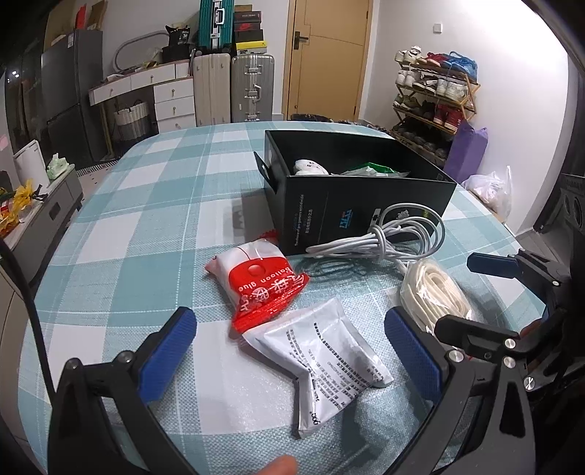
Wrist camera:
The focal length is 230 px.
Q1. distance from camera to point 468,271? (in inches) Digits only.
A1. 7

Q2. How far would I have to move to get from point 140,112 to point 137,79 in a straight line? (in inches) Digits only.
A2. 12

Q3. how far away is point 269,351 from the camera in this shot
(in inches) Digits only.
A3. 5

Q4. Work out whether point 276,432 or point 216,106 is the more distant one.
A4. point 216,106

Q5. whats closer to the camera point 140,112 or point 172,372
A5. point 172,372

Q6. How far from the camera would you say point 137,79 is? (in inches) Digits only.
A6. 43

